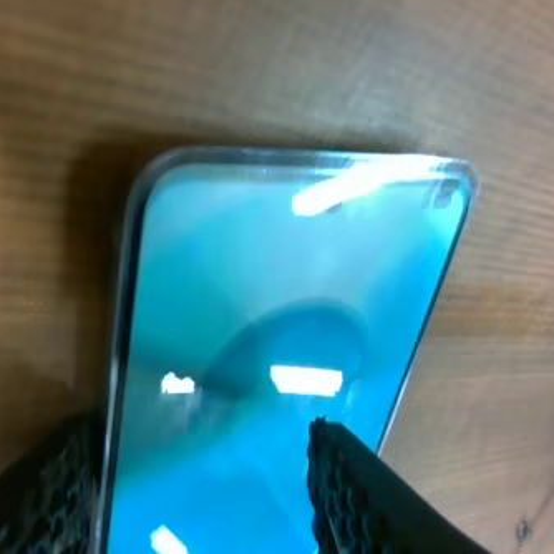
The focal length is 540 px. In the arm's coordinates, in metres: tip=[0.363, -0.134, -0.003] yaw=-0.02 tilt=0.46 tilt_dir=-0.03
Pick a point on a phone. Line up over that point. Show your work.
Phone: at (287, 247)
Going straight down, the gripper lands at: (197, 435)
Error right in the picture ≈ 0.016 m
Error up in the picture ≈ 0.035 m
Picture right, in the arm's axes = (cos(yaw), sin(yaw)) = (cos(-0.02), sin(-0.02)) = (1.000, -0.020)
Picture up, in the arm's axes = (-sin(yaw), cos(yaw)) = (0.020, 1.000)
Move = error right × picture right + error up × picture up = 0.016 × (1.000, -0.020) + 0.035 × (0.020, 1.000) = (0.017, 0.035) m
Goal = tip + move = (0.363, -0.134) + (0.017, 0.035) = (0.380, -0.099) m
Length of the move = √(0.017² + 0.035²) = 0.039 m
Already lined up (within 0.02 m)? 0.039 ≥ 0.02, so no
